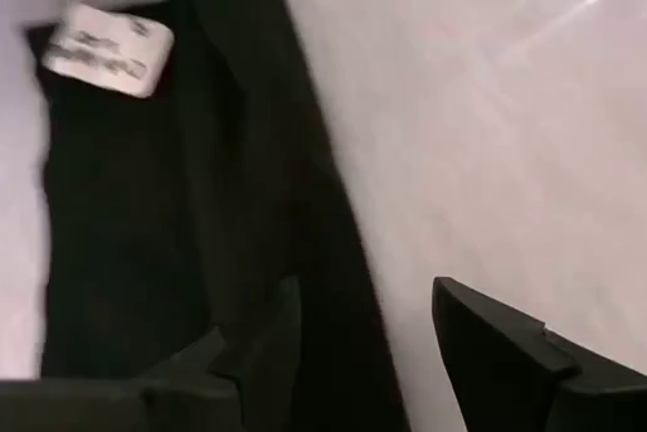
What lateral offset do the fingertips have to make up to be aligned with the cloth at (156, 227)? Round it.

left 0.08 m

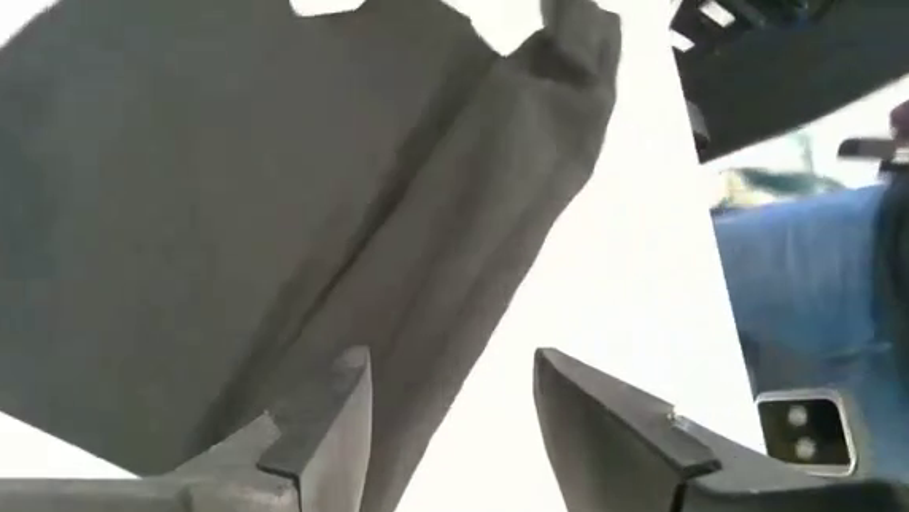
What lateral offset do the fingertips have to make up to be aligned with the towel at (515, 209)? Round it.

right 0.04 m

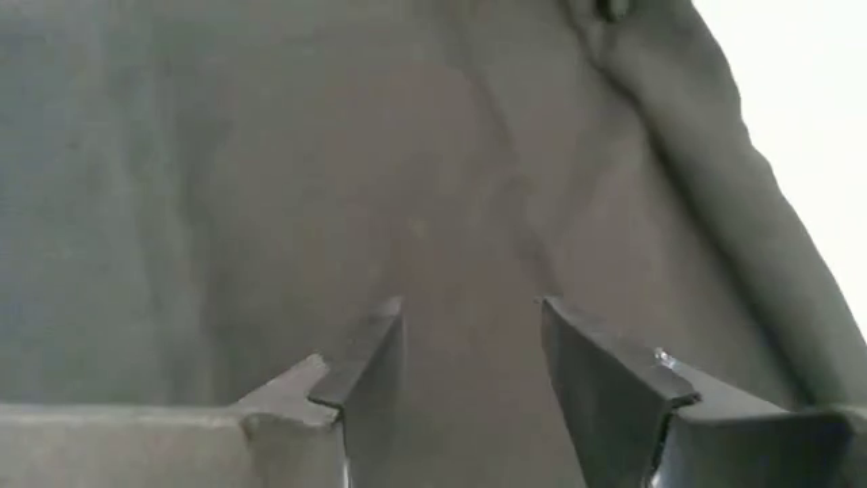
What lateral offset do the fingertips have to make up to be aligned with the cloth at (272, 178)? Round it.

left 0.07 m

